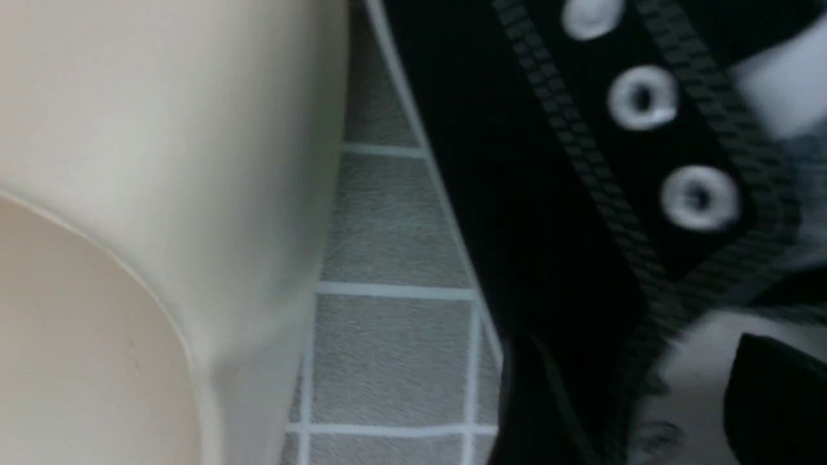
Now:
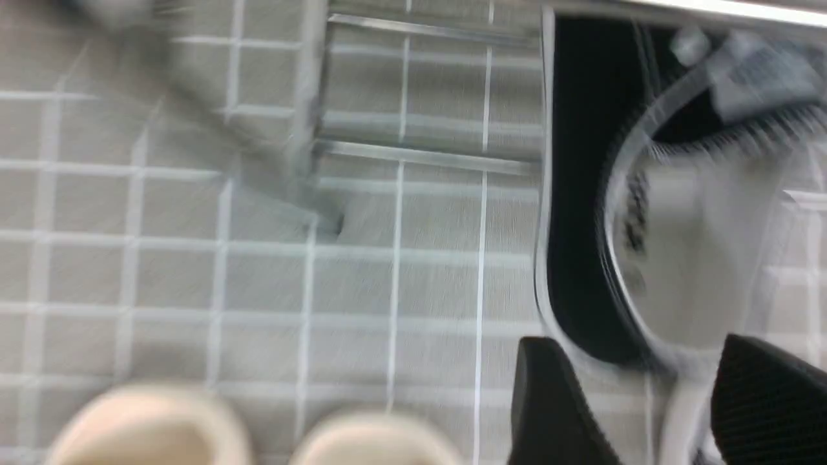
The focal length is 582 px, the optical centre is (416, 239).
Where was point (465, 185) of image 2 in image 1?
out of view
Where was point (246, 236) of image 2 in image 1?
out of view
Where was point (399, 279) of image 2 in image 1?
out of view
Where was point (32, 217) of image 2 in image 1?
out of view
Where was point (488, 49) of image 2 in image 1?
out of view
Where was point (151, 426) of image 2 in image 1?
out of view
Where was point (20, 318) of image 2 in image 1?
out of view
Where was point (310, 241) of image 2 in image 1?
out of view
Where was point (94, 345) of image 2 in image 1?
out of view
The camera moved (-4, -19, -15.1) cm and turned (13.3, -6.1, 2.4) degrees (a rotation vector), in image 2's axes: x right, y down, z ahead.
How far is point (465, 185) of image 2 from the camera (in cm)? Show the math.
Same point in image 1: out of view, so can't triangulate
Depth by eye ≈ 35.4 cm
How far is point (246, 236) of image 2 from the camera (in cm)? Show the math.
Same point in image 1: out of view, so can't triangulate
Depth by eye ≈ 34.6 cm
